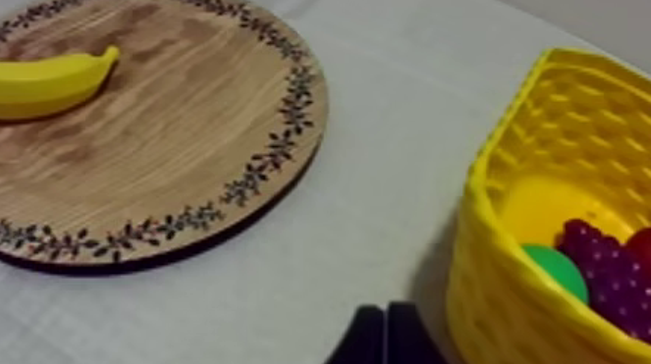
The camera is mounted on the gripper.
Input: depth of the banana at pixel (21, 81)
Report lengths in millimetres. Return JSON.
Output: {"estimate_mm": 330}
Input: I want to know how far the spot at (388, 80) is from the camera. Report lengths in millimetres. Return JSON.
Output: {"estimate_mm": 444}
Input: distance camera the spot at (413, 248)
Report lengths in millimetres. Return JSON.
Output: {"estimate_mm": 334}
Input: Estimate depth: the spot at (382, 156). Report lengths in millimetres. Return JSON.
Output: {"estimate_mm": 383}
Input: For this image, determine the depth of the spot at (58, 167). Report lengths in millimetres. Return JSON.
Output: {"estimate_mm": 332}
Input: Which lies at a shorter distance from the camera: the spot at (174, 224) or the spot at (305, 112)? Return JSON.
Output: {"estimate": "spot at (174, 224)"}
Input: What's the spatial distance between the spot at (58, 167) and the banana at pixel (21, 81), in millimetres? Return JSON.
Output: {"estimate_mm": 63}
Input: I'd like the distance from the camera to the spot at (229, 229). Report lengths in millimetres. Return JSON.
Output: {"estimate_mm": 322}
